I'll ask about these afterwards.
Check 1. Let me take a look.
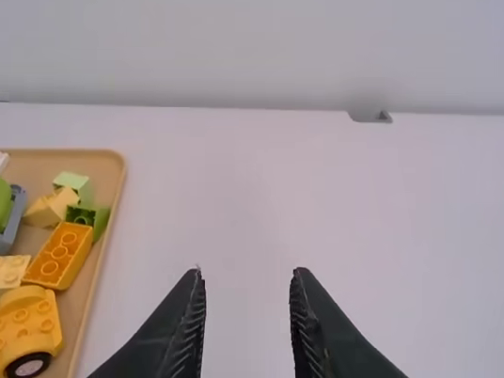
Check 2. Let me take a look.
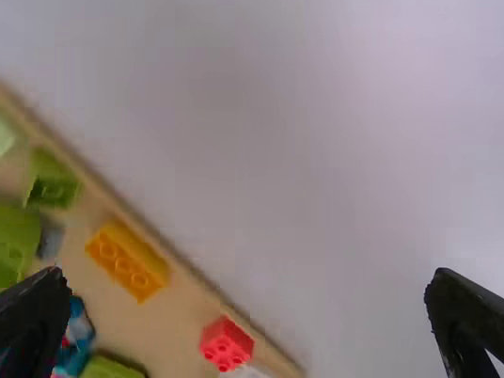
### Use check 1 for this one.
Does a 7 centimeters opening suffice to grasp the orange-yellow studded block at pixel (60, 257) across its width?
yes

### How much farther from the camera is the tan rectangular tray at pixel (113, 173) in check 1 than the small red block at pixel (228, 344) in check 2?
15.3 centimeters

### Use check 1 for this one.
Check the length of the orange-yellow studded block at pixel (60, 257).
about 6.2 centimeters

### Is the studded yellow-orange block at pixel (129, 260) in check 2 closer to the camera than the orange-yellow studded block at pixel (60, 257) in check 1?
yes

